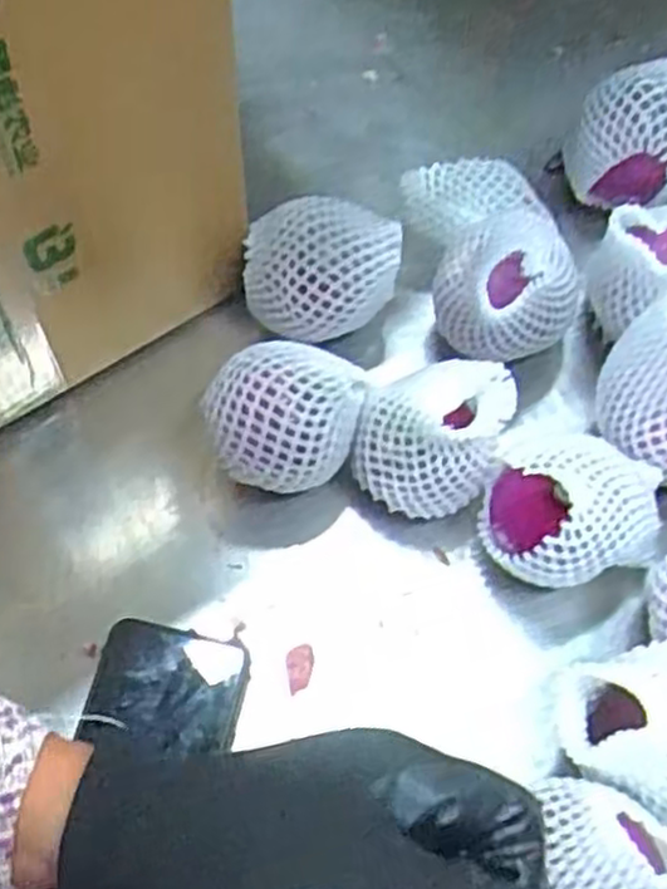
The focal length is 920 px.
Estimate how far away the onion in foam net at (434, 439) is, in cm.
50.7
